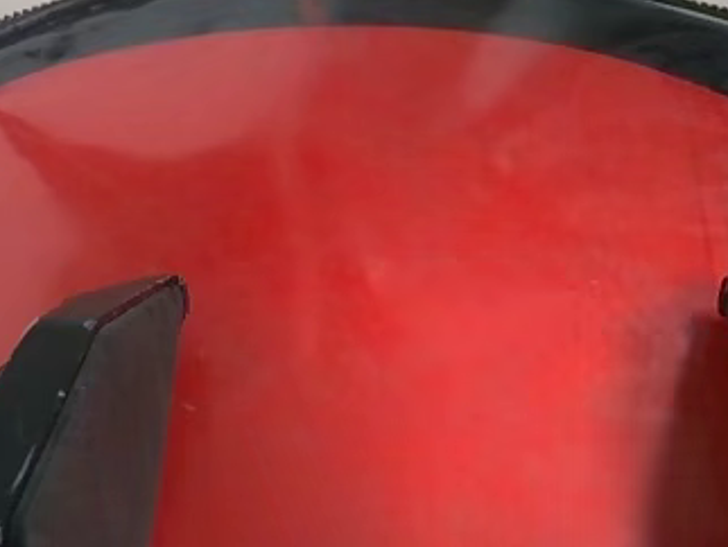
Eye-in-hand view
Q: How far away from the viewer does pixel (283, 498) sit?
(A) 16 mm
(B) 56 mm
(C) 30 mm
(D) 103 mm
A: D
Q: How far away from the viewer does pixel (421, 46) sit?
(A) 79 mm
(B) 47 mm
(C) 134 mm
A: C
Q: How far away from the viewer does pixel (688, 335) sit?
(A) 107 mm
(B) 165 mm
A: A
